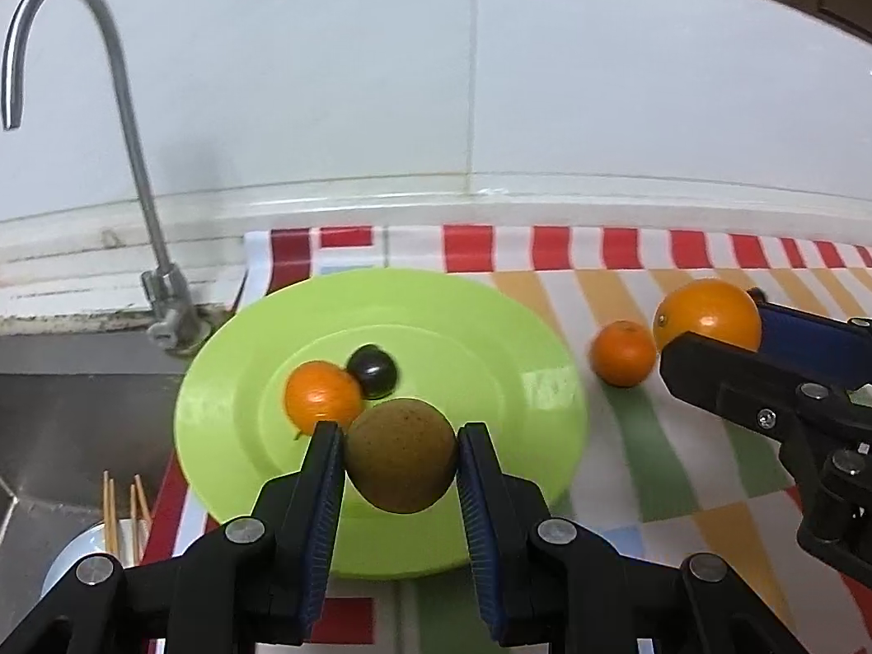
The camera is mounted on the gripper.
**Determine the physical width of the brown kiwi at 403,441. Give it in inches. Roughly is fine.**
1 inch

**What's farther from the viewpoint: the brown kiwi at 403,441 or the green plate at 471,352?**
the green plate

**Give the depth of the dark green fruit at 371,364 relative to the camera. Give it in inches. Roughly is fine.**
11 inches

